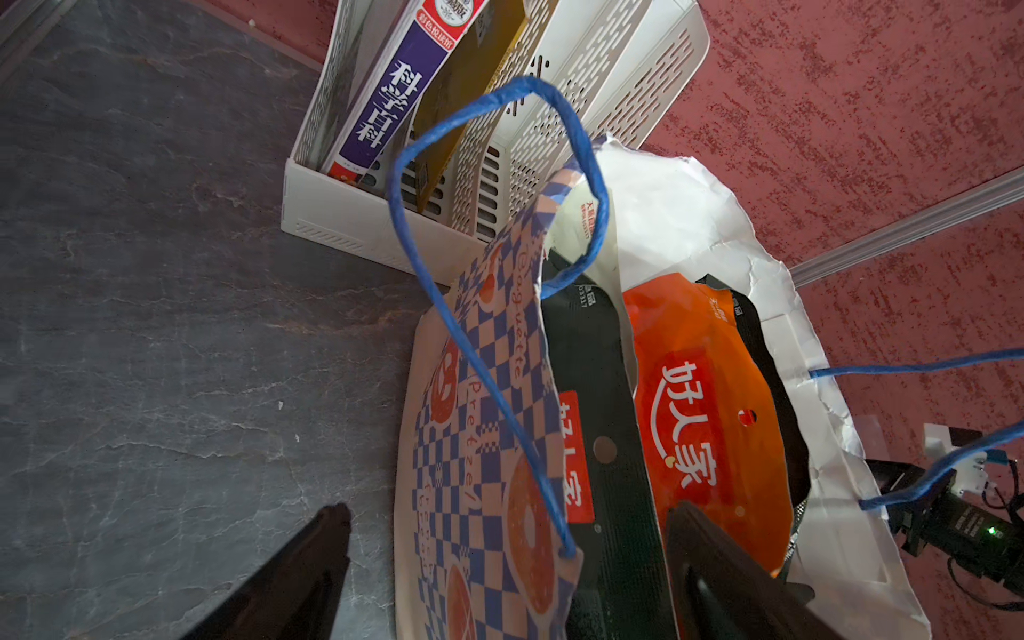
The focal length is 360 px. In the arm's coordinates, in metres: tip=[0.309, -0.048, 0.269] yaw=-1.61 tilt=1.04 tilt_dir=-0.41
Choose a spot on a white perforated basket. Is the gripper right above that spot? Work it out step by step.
White perforated basket: pixel (620, 52)
Going straight down, the gripper lands at: (339, 513)
Error right in the image ≈ 0.146 m
Error up in the image ≈ 0.379 m
Image right, in the arm's axes = (cos(yaw), sin(yaw)) = (cos(-1.61), sin(-1.61)) = (-0.039, -0.999)
Image up, in the arm's axes = (-sin(yaw), cos(yaw)) = (0.999, -0.039)
Move = error right × image right + error up × image up = 0.146 × (-0.039, -0.999) + 0.379 × (0.999, -0.039) = (0.373, -0.161) m
Target = tip + move = (0.309, -0.048) + (0.373, -0.161) = (0.682, -0.209) m
Distance to move = √(0.373² + (-0.161)²) = 0.406 m
Lined up (within 0.02 m)? 0.406 ≥ 0.02, so no
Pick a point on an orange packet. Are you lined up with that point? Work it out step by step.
Orange packet: pixel (702, 398)
Going straight down, the gripper lands at: (339, 513)
Error right in the image ≈ 0.147 m
Error up in the image ≈ 0.056 m
Image right, in the arm's axes = (cos(yaw), sin(yaw)) = (cos(-1.61), sin(-1.61)) = (-0.039, -0.999)
Image up, in the arm's axes = (-sin(yaw), cos(yaw)) = (0.999, -0.039)
Move = error right × image right + error up × image up = 0.147 × (-0.039, -0.999) + 0.056 × (0.999, -0.039) = (0.050, -0.149) m
Target = tip + move = (0.309, -0.048) + (0.050, -0.149) = (0.359, -0.197) m
Distance to move = √(0.050² + (-0.149)²) = 0.157 m
Lined up (within 0.02 m)? 0.157 ≥ 0.02, so no
